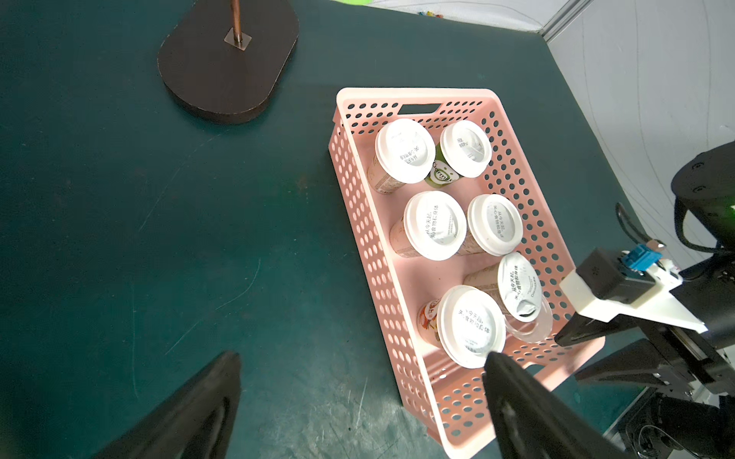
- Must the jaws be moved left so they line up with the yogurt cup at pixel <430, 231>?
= No
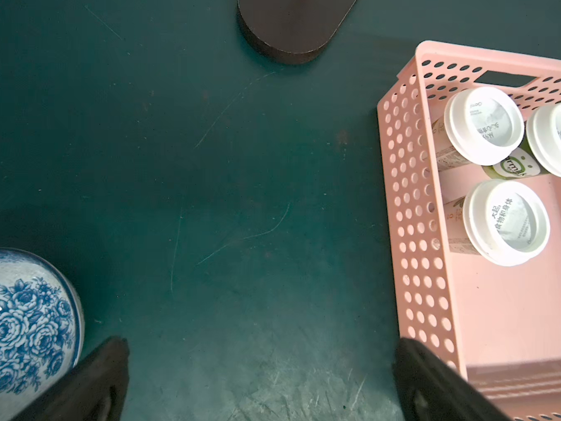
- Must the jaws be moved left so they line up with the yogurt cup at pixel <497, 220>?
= No
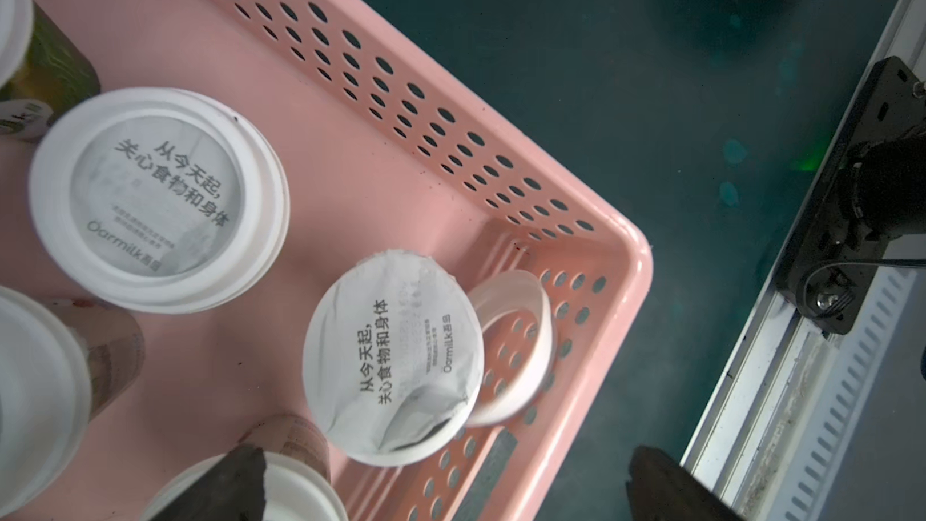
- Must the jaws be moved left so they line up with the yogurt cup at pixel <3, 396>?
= Yes
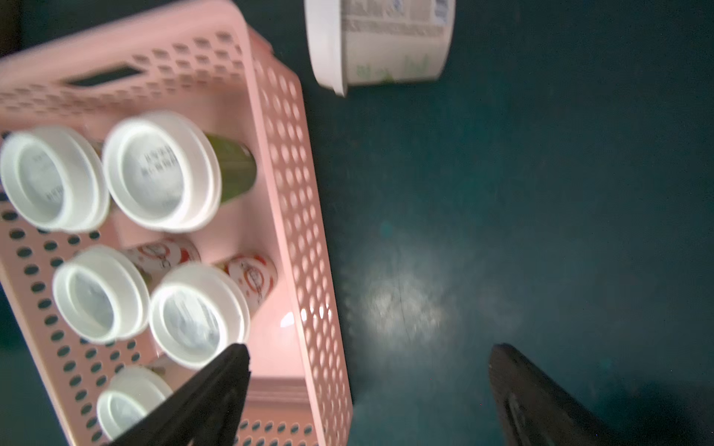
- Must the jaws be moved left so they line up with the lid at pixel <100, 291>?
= Yes
